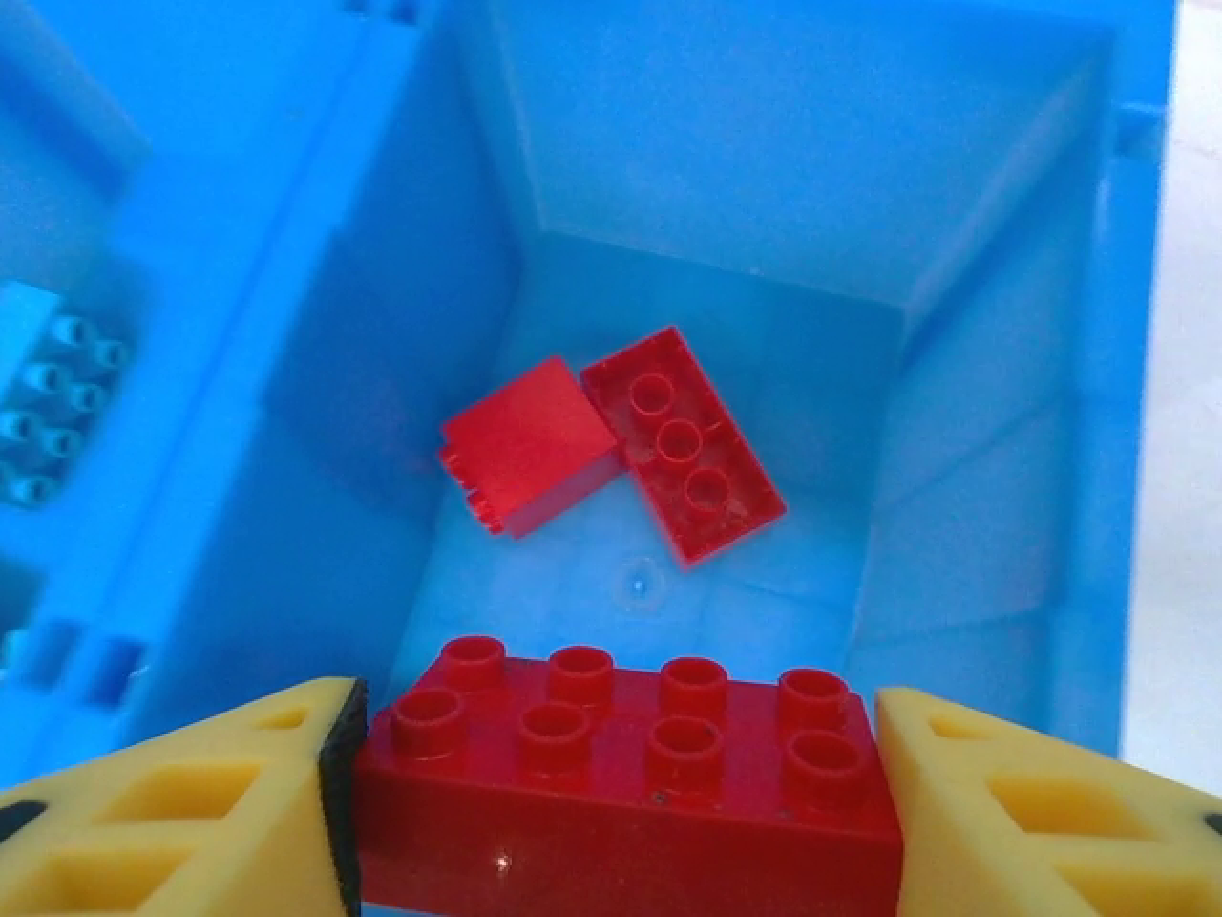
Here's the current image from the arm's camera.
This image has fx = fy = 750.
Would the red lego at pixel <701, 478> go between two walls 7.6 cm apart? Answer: yes
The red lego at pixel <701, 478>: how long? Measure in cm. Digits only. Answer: 6.3
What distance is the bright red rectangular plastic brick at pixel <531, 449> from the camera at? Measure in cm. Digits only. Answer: 20.5
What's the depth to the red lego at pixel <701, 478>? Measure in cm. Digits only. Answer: 21.0
